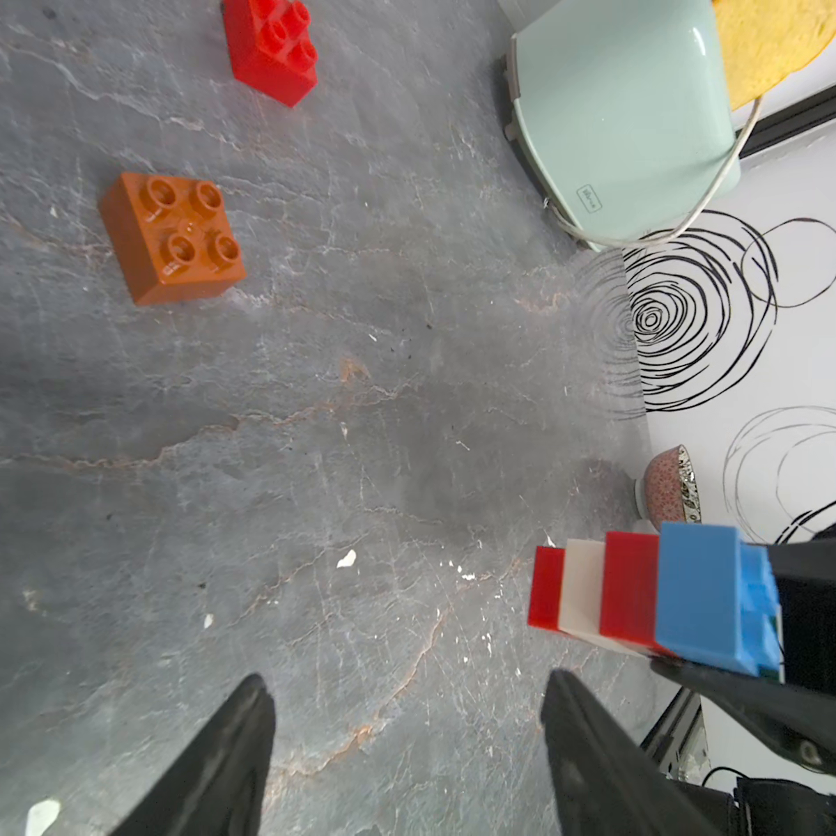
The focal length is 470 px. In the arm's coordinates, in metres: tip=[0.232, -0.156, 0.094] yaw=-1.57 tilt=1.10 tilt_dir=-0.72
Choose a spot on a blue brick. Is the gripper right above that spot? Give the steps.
Blue brick: pixel (715, 573)
Where the gripper would land: (188, 643)
Gap right in the image ≈ 0.069 m
Gap up in the image ≈ 0.020 m
Image right, in the arm's axes = (cos(yaw), sin(yaw)) = (cos(-1.57), sin(-1.57)) = (0.001, -1.000)
Image up, in the arm's axes = (-sin(yaw), cos(yaw)) = (1.000, 0.001)
Move = gap right × image right + gap up × image up = 0.069 × (0.001, -1.000) + 0.020 × (1.000, 0.001) = (0.020, -0.069) m
New position = tip + move = (0.232, -0.156) + (0.020, -0.069) = (0.252, -0.225) m
Distance to move = √(0.020² + (-0.069)²) = 0.072 m
Lined up (within 0.02 m)? 0.072 ≥ 0.02, so no
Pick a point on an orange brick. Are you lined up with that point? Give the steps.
Orange brick: pixel (176, 248)
Where the gripper would land: (188, 643)
Gap right in the image ≈ -0.027 m
Gap up in the image ≈ 0.111 m
Image right, in the arm's axes = (cos(yaw), sin(yaw)) = (cos(-1.57), sin(-1.57)) = (0.001, -1.000)
Image up, in the arm's axes = (-sin(yaw), cos(yaw)) = (1.000, 0.001)
Move = gap right × image right + gap up × image up = -0.027 × (0.001, -1.000) + 0.111 × (1.000, 0.001) = (0.111, 0.027) m
New position = tip + move = (0.232, -0.156) + (0.111, 0.027) = (0.343, -0.129) m
Distance to move = √(0.111² + 0.027²) = 0.114 m
Lined up (within 0.02 m)? 0.114 ≥ 0.02, so no
